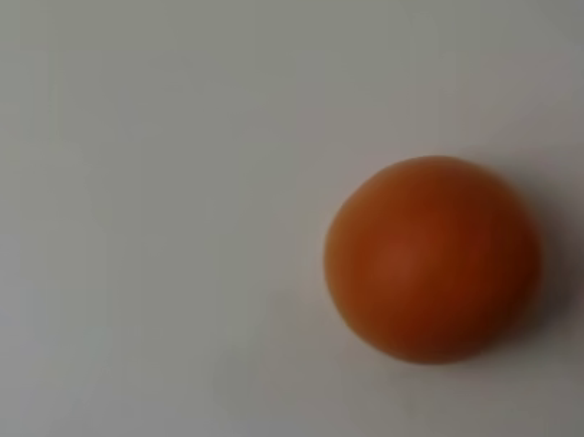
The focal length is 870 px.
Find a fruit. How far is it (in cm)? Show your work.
Position in the image: (432, 246)
Edges: (357, 334), (507, 185)
Apparent size = sqrt((507 - 357)**2 + (334 - 185)**2) = 211 px
Actual size ~ 6.5 cm
Distance = focal length * actual size / apparent size = 870 * 6.5 / 211 = 26.8 cm
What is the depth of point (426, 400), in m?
0.29
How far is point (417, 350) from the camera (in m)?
0.27
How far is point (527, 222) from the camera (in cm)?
27.0
